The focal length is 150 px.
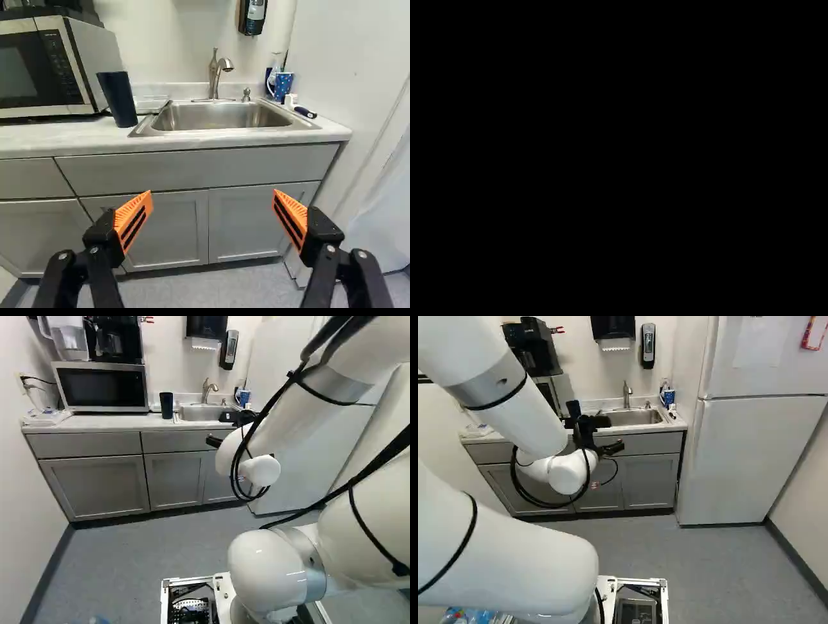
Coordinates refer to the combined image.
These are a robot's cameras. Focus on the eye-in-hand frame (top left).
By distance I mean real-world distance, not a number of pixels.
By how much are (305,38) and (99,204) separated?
1.128m

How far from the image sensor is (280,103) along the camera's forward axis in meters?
0.841

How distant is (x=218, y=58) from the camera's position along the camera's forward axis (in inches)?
34.86

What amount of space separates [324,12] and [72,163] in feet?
3.468

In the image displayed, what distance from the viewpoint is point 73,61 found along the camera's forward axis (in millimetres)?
481

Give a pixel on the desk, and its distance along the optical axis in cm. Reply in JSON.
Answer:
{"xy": [65, 136], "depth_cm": 48.7}

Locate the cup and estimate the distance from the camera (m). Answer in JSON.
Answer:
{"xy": [118, 99], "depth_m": 0.492}

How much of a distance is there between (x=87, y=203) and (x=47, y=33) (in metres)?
0.551

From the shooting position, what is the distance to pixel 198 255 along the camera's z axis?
0.796m

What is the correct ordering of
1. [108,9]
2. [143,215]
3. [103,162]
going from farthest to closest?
[108,9], [103,162], [143,215]

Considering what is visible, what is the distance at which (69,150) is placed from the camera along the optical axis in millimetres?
443

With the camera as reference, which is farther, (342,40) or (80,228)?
(80,228)

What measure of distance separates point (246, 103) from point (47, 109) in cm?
88.8

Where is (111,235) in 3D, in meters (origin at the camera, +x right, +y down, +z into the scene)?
(-0.073, 0.055, 0.112)

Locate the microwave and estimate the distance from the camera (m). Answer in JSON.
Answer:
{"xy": [41, 65], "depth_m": 0.480}

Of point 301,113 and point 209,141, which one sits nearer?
point 209,141

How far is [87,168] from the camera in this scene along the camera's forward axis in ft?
1.546

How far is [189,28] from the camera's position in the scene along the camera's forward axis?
0.801m

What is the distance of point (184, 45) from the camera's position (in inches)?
32.86

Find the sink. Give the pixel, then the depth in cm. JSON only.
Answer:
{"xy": [215, 117], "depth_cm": 89.2}

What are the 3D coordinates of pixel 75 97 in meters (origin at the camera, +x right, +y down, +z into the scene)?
(-0.485, -0.227, 0.540)
